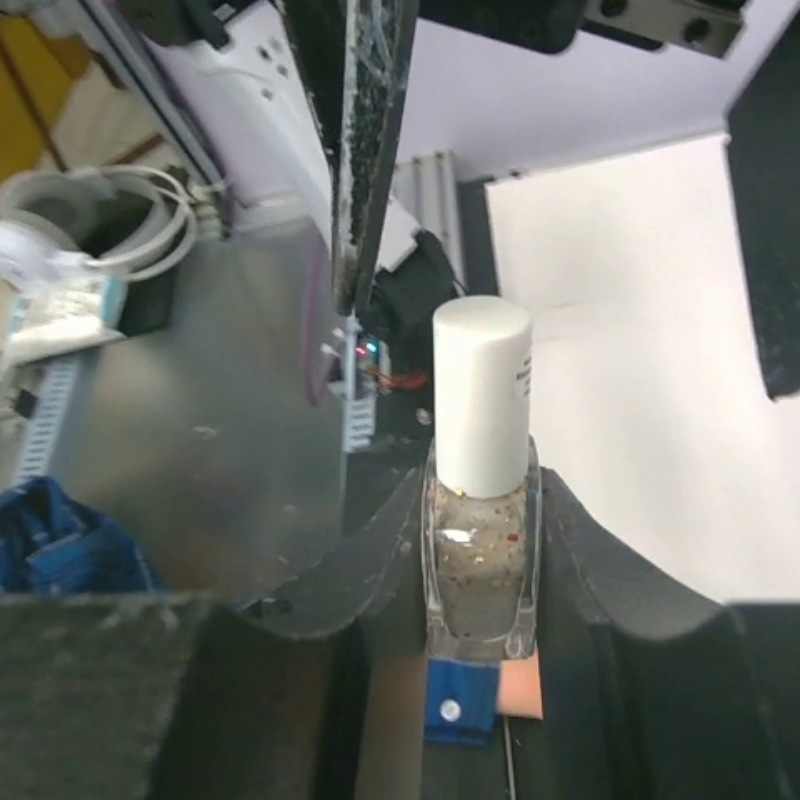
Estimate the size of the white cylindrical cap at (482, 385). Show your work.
Actual size ≈ 3.3 cm
Endpoints: (482, 297), (482, 497)
Apparent size = 497 − 297 = 200 px
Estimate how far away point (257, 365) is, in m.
0.69
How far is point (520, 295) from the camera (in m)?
0.67
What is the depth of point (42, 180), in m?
0.76
